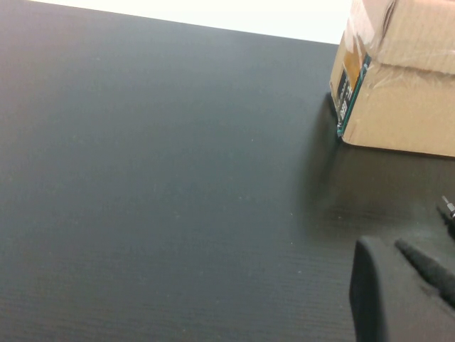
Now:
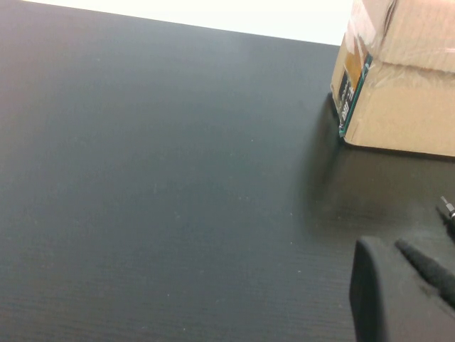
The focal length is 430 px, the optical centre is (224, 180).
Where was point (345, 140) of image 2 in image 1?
[343, 140]
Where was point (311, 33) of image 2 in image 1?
[309, 32]
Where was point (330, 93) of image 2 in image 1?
[329, 91]
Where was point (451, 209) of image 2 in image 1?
[452, 208]
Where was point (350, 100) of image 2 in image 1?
[348, 99]
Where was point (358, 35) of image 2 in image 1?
[357, 35]
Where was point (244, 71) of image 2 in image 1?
[243, 71]
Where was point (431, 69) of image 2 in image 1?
[430, 70]
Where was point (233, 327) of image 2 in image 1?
[233, 328]
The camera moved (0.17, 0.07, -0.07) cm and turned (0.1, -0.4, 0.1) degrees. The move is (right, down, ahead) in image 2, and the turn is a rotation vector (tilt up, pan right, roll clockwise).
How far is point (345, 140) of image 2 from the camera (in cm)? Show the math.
Match in image 1: (343, 140)
Lens distortion: small
Without the rotation = (343, 140) rotated by (-0.1, 0.4, -0.1) degrees = (346, 140)
Shift in x = 346 - 345 = 1 px, too small to triangulate
Depth ≈ 38.7 cm
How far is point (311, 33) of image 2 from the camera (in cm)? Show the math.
Match in image 1: (309, 32)
Lens distortion: small
Without the rotation = (309, 32) rotated by (-0.1, 0.4, -0.1) degrees = (312, 32)
Shift in x = 312 - 311 = 1 px, too small to triangulate
Depth ≈ 55.4 cm
